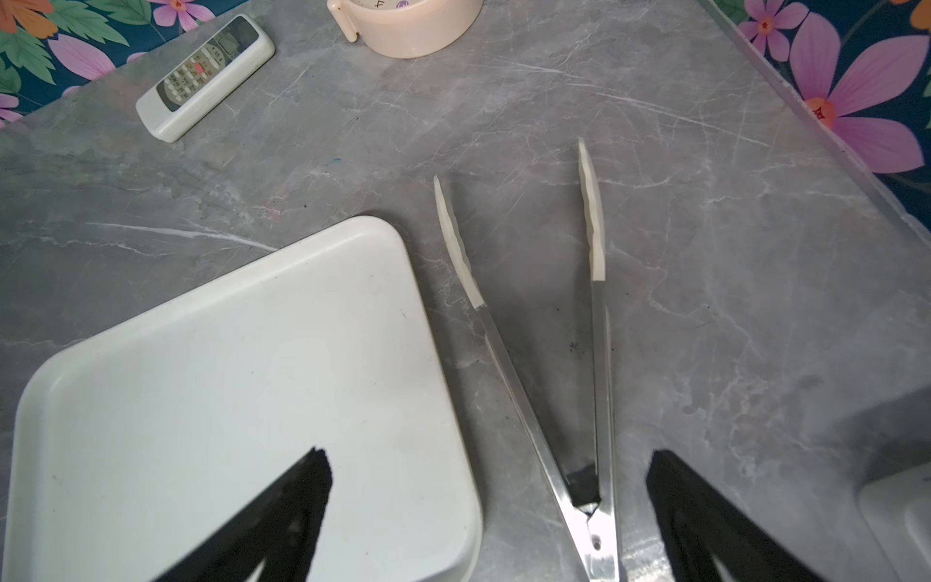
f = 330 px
(1) Which vertical rule-of-thirds line is the remote farther from: right or left? Return JSON.
Solution: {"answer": "right"}
(2) Should a hand pushing the remote toward the gripper rest on its right side, camera's view? Return JSON.
Solution: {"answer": "no"}
